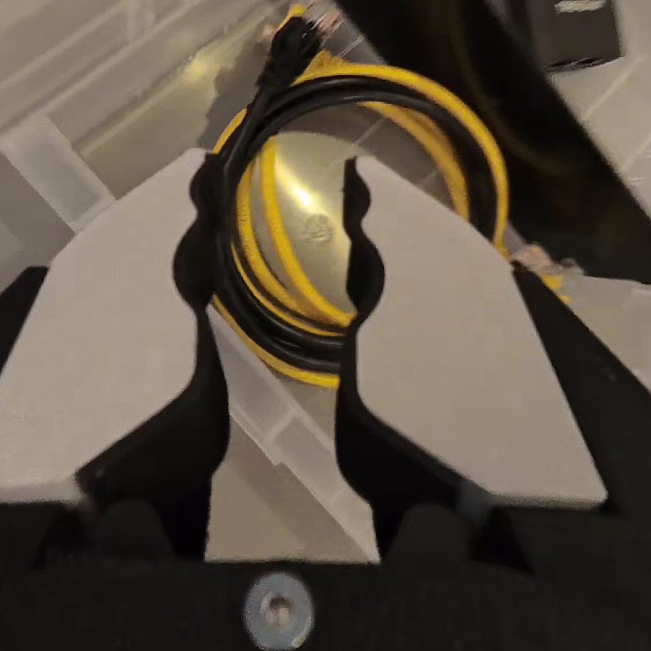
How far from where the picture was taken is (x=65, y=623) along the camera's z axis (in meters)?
0.053

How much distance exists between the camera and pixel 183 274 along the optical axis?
92 millimetres

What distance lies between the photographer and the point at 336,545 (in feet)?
0.887

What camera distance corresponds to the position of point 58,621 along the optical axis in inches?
2.08

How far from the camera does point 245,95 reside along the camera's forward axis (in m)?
0.232

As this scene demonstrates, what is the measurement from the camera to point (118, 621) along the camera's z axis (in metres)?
0.053

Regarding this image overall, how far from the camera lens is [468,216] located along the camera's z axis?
24.7cm

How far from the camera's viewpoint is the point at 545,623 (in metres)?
0.056
